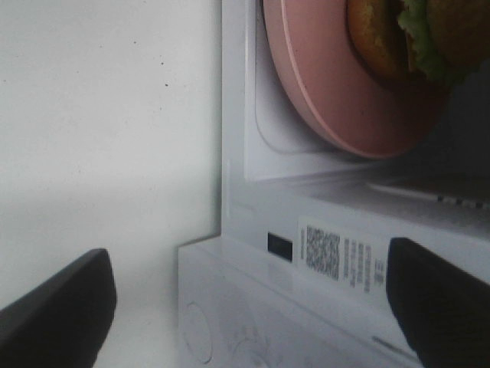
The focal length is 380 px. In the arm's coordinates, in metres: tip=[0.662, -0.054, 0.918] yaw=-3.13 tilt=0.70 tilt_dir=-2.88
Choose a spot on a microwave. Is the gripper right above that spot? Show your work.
Microwave: at (229, 306)
Spot straight below the gripper: (93, 187)
Error right in the image: about 0.033 m
Error up in the image: about -0.049 m
Image right, in the arm's axes = (cos(yaw), sin(yaw)) = (cos(-3.13), sin(-3.13)) = (-1.000, -0.012)
Image up, in the arm's axes = (-sin(yaw), cos(yaw)) = (0.012, -1.000)
Move = error right * image right + error up * image up = 0.033 * (-1.000, -0.012) + (-0.049) * (0.012, -1.000) = (-0.034, 0.049) m
New position = tip + move = (0.662, -0.054) + (-0.034, 0.049) = (0.628, -0.005) m
Distance to move = sqrt((-0.034)^2 + 0.049^2) = 0.060 m
Lined up (within 0.02 m)? 0.060 >= 0.02, so no
